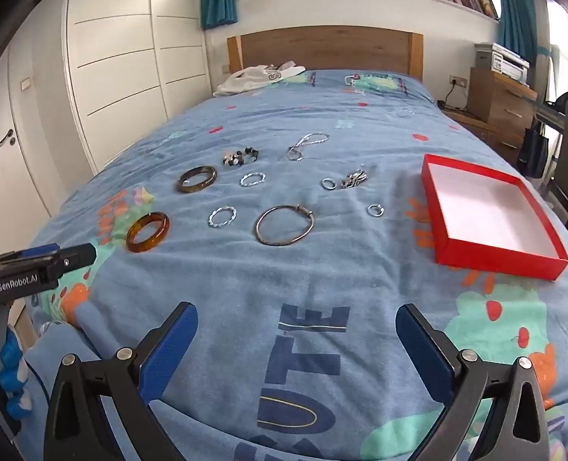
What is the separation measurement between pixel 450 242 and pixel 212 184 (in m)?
0.34

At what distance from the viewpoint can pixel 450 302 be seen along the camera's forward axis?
168mm

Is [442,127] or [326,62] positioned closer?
[442,127]

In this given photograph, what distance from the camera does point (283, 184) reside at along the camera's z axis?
0.34 m

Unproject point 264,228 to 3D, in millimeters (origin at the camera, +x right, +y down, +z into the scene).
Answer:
(-23, -2, 276)

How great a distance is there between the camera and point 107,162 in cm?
99.1

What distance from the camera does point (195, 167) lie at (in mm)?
427

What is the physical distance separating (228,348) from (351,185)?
0.852 feet

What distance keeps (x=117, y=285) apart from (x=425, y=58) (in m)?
2.15

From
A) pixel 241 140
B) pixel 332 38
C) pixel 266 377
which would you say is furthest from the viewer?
pixel 332 38

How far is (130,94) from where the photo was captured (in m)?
1.01

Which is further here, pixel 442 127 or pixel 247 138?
pixel 442 127

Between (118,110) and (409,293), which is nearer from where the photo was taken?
(409,293)

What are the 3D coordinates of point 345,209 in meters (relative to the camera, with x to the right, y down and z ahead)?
(0.075, -0.026, 0.276)

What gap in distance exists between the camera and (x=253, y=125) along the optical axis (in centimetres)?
58.6

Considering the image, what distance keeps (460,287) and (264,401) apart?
209mm

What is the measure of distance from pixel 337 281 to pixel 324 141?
1.112 feet

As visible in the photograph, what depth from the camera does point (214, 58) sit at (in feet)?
5.43

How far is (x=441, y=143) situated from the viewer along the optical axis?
452mm

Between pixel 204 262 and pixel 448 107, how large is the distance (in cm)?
197.0

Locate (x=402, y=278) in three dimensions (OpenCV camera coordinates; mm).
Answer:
(114, 46, 201)

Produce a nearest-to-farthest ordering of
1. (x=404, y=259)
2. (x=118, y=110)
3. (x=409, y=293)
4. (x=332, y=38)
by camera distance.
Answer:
(x=409, y=293)
(x=404, y=259)
(x=118, y=110)
(x=332, y=38)

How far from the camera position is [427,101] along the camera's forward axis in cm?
101.9
